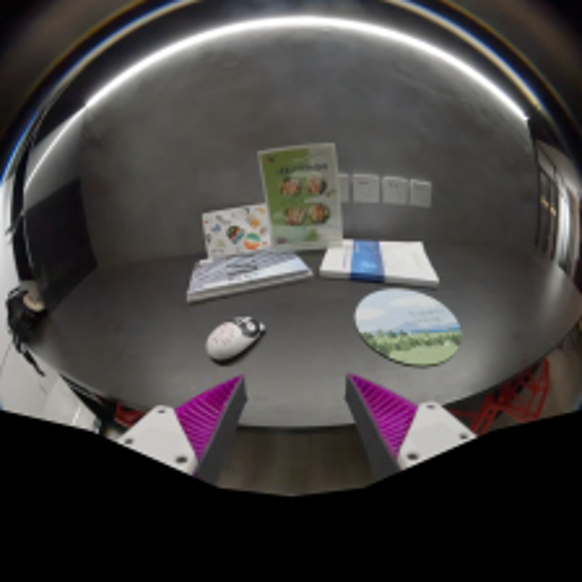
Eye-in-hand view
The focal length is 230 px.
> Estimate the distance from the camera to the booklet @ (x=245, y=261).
About 63.9 cm
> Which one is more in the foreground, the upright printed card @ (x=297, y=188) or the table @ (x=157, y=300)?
The table
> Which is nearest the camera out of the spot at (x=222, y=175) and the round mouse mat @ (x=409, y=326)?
The round mouse mat @ (x=409, y=326)
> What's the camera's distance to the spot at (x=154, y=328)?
About 40.9 cm
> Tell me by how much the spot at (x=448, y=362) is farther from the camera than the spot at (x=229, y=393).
About 14.7 cm
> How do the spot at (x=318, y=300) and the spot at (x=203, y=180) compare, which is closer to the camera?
The spot at (x=318, y=300)
